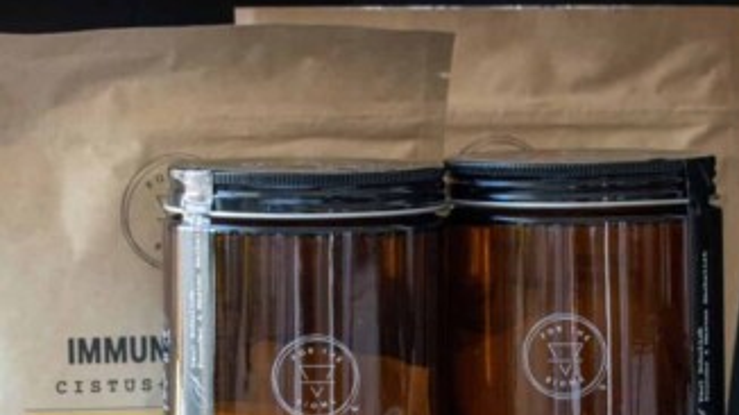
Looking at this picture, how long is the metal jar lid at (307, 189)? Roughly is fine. about 9 centimeters
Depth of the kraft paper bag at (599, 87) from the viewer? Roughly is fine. about 123 centimeters
